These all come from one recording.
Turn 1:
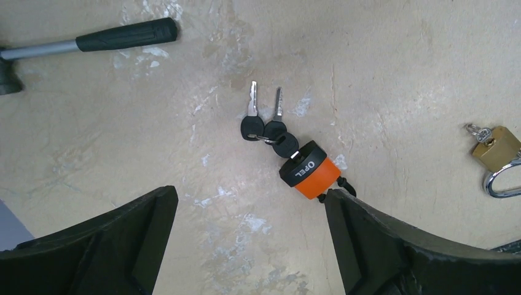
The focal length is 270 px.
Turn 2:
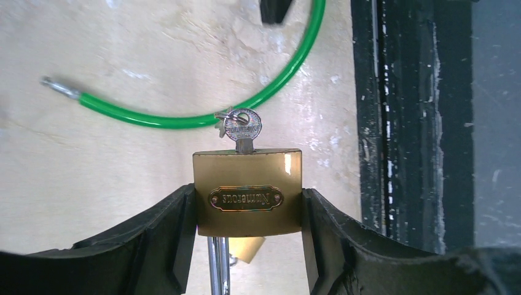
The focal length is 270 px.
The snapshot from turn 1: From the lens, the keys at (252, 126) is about twenty-five centimetres away.
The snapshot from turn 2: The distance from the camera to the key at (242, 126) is fourteen centimetres.
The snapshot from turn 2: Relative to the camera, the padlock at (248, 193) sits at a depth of thirteen centimetres.
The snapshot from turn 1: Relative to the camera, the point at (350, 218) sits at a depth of eleven centimetres.
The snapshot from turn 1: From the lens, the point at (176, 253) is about thirty centimetres away.
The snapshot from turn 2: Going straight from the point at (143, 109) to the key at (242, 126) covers seventeen centimetres.
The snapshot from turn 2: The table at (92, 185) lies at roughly twenty-six centimetres from the camera.
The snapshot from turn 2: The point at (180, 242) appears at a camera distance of eleven centimetres.
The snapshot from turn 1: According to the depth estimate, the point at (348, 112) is twenty-five centimetres from the camera.
